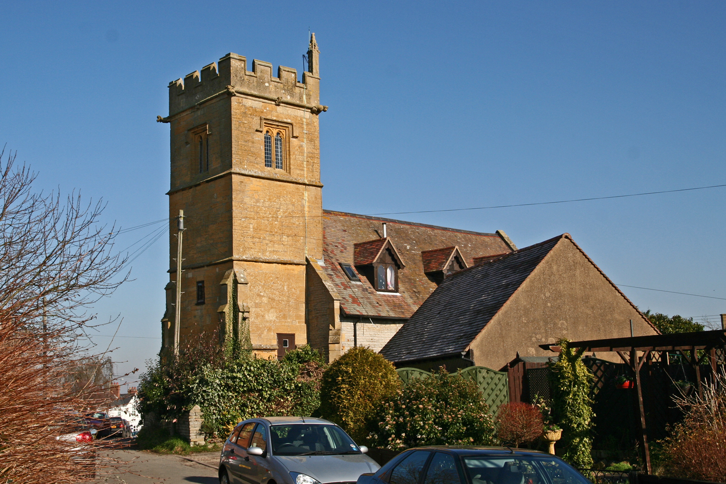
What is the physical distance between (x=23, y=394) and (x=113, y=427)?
115 inches

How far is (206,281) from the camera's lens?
29906mm

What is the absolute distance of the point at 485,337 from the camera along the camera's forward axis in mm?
20266

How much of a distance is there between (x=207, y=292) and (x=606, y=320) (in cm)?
1613

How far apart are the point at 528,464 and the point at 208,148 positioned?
25.9 m

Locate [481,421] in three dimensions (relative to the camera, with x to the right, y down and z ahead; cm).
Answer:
(251, 379, 1483)

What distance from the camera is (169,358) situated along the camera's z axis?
25.5 m

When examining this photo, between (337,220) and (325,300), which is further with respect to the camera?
(337,220)

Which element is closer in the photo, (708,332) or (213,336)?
(708,332)

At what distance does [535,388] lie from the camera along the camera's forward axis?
18.5 metres

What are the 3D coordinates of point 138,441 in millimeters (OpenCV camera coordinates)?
(-7939, 7050, 24812)

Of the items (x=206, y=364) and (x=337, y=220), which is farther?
(x=337, y=220)

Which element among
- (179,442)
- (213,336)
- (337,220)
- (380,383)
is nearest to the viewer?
(380,383)

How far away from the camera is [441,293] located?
2675cm

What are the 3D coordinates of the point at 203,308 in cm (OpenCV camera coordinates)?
(-682, 284, 2994)

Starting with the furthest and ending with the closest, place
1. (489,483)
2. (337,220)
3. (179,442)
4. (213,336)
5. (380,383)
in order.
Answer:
(337,220)
(213,336)
(179,442)
(380,383)
(489,483)

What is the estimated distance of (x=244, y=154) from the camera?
1178 inches

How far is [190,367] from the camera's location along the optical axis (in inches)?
949

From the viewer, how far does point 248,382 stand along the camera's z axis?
77.0 feet

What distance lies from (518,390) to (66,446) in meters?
13.7

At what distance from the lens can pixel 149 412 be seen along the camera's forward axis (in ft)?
83.3

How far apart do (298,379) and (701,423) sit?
16.4 metres

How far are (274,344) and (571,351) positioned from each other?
631 inches
